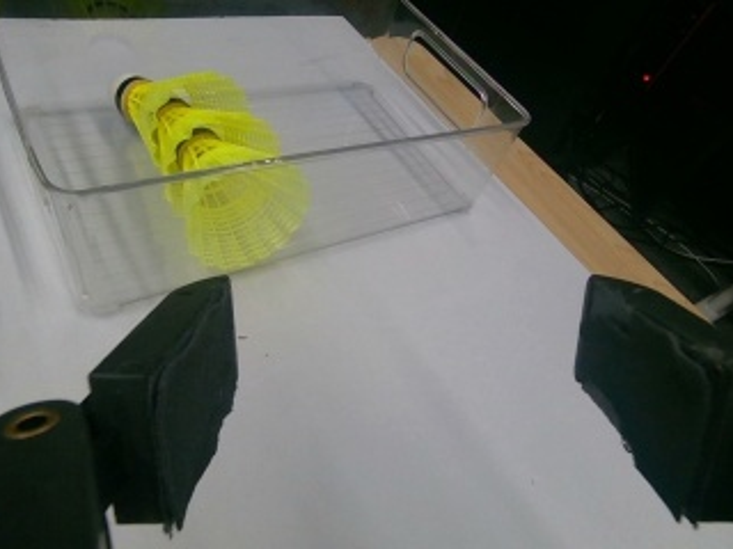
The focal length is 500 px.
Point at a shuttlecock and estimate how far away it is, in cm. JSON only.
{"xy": [243, 204], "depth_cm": 21.9}
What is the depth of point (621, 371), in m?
0.082
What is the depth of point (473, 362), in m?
0.272
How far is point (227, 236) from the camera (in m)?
0.233
